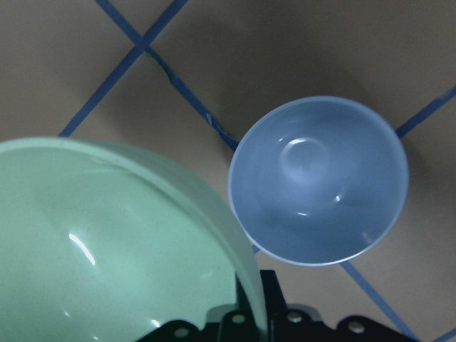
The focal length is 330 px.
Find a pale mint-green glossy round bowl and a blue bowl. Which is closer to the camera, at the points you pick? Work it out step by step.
Pale mint-green glossy round bowl: at (121, 246), depth ≈ 19.0 cm
Blue bowl: at (318, 179), depth ≈ 34.2 cm
Depths: 19.0 < 34.2
Closer: pale mint-green glossy round bowl
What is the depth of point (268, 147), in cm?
32.4
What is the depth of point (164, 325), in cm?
10.8
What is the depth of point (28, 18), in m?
0.333
